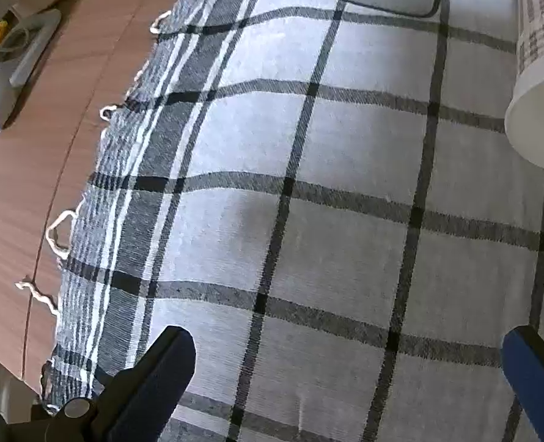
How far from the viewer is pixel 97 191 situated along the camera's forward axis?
21.8cm

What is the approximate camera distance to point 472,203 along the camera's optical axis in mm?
148

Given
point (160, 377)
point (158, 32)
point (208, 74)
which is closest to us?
point (160, 377)

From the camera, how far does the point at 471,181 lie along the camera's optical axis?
0.493 ft

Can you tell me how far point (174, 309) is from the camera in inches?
7.11

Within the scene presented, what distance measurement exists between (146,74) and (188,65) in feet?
0.12

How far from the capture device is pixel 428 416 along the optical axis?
13.2cm

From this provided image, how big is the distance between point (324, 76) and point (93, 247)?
165mm

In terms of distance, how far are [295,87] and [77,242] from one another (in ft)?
0.53

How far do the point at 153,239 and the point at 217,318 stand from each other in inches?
2.20

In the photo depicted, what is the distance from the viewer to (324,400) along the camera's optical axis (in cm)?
14.8

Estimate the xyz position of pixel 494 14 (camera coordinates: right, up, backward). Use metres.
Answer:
(0.123, 0.123, -0.166)

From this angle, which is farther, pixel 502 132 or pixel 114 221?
pixel 114 221

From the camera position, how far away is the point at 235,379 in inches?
6.40

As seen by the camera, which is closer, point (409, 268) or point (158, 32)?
point (409, 268)

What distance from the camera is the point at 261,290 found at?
0.555ft

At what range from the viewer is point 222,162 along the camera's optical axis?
192 mm

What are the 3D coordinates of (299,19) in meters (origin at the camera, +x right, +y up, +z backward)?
(0.012, 0.120, -0.201)

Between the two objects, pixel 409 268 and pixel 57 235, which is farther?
pixel 57 235

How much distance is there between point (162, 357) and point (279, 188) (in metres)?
0.10

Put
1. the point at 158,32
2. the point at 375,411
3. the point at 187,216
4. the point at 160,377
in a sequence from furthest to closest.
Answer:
the point at 158,32, the point at 187,216, the point at 375,411, the point at 160,377

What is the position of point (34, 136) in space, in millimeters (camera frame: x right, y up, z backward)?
(-207, 70, -269)

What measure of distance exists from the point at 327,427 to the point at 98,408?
0.350 ft
